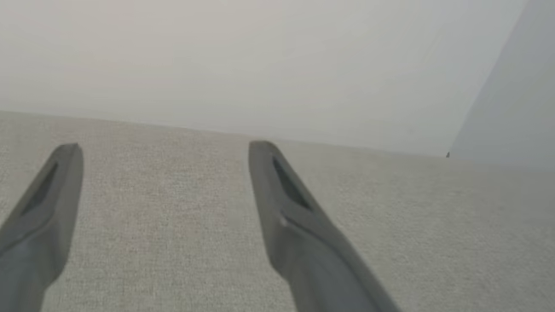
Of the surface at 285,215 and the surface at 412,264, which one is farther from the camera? The surface at 412,264.
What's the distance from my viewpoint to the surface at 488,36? 30.8 inches.
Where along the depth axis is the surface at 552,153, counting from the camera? 38.7 inches.
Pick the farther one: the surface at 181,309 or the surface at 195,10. The surface at 195,10.
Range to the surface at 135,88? 25.4 inches.
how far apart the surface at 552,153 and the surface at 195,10 31.0 inches.
